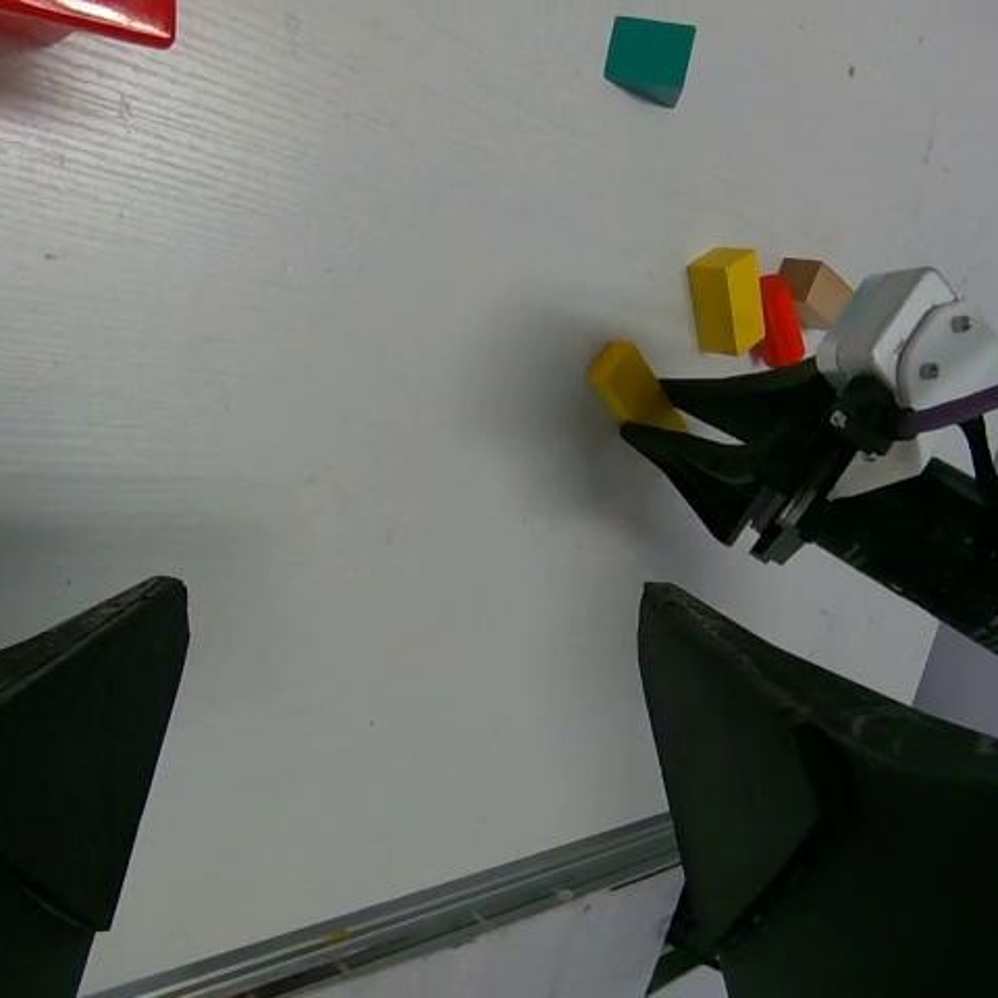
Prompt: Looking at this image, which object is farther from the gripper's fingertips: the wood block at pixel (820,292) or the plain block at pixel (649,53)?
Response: wood block

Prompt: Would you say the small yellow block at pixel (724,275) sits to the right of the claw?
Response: Yes.

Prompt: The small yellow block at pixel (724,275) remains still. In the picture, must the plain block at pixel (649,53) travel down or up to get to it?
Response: down

